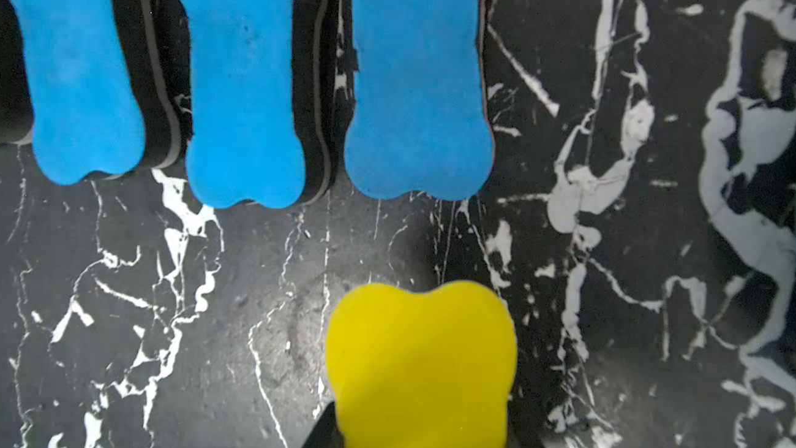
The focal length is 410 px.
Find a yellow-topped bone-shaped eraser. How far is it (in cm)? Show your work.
Location: (420, 353)
Opposite edges: (337, 415), (506, 415)
Apparent span = 506 − 337 = 169 px
Physical span ≈ 3.5 cm
Distance from the camera = focal length × physical span / apparent span = 410 × 3.5 / 169 = 8.5 cm
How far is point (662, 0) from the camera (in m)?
0.113
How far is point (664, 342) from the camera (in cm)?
11.7
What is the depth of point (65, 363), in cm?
15.2
